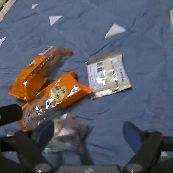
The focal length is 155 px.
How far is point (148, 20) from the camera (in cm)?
27.6
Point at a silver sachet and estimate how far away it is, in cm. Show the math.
Position in the image: (107, 73)
Opposite edges: (88, 80), (125, 69)
Size in pixels = sqrt((125 - 88)^2 + (80 - 69)^2) = 39 px
Physical size ≈ 6.3 cm
Distance from the camera = focal length * physical size / size in pixels = 155 * 6.3 / 39 = 25.0 cm
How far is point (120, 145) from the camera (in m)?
0.20
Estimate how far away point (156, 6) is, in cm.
28.2
